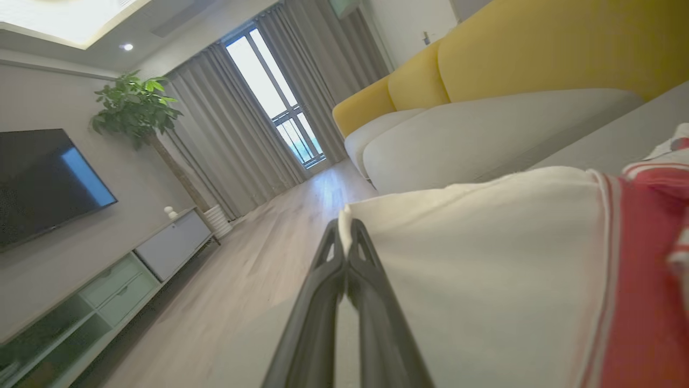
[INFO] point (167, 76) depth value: 329.3 centimeters
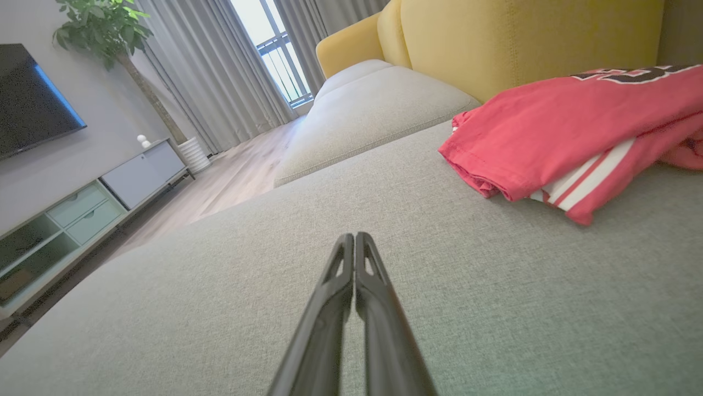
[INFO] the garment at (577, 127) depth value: 20.7 centimeters
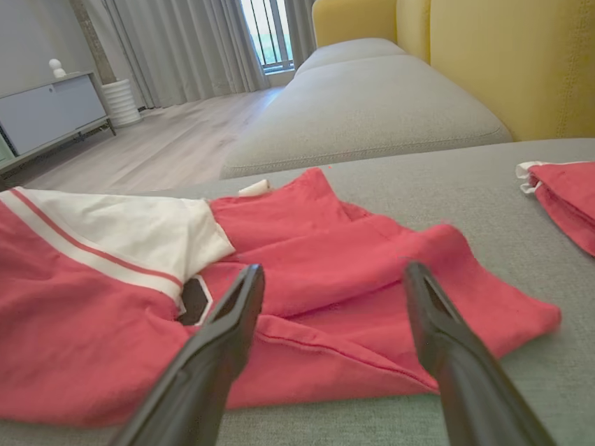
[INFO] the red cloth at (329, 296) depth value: 20.4 centimeters
